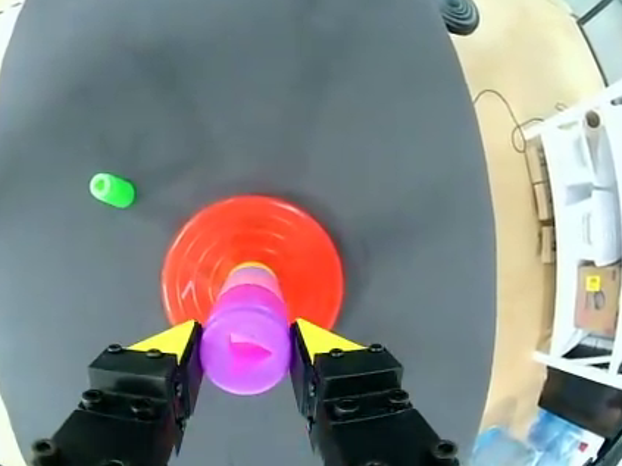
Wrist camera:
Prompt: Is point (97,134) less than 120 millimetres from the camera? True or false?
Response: False.

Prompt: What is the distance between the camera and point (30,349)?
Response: The depth is 247 millimetres.

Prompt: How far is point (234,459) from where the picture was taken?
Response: Depth: 280 millimetres.

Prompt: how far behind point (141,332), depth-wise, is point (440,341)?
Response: 47 millimetres behind.

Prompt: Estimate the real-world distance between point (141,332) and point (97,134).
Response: About 224 millimetres apart.

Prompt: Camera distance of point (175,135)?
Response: I'd say 287 millimetres.

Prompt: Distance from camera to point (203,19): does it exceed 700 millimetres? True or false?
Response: False.

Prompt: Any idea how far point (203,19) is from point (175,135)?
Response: 159 millimetres or so.

